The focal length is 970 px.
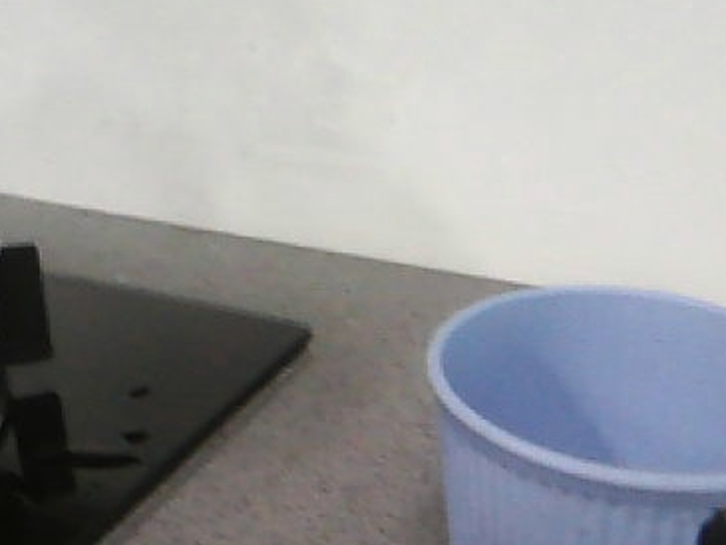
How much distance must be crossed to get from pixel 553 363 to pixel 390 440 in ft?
0.491

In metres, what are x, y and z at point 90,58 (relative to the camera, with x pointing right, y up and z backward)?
(-0.161, 0.126, -0.583)

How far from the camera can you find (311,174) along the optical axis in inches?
21.52

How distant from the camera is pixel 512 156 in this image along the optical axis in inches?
19.53

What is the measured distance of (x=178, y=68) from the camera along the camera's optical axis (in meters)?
0.561

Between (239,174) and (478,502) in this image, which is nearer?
(478,502)

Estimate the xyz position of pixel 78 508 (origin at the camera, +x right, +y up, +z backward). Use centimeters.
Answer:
(-9.5, -7.8, -32.0)

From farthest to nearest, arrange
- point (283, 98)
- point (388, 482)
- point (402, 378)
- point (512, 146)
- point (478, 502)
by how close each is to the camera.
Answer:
1. point (283, 98)
2. point (512, 146)
3. point (402, 378)
4. point (388, 482)
5. point (478, 502)

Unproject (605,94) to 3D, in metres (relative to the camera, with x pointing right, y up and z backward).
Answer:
(0.114, 0.084, -0.467)

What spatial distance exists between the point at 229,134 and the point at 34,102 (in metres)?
0.140

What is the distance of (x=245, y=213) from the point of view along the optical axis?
57.3 cm

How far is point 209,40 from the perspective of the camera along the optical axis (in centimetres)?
54.7

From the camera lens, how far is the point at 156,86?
57.0 cm

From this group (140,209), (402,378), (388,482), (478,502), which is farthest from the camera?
(140,209)

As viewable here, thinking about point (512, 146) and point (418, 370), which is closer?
point (418, 370)

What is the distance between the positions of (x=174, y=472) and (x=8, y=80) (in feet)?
1.176

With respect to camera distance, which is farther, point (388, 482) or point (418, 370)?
point (418, 370)

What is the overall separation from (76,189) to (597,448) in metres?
0.463

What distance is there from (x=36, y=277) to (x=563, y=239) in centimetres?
25.9

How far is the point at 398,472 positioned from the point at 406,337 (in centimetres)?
10.7

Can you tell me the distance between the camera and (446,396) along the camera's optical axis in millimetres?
189

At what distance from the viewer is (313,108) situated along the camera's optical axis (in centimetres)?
53.3

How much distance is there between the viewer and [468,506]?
7.58 inches
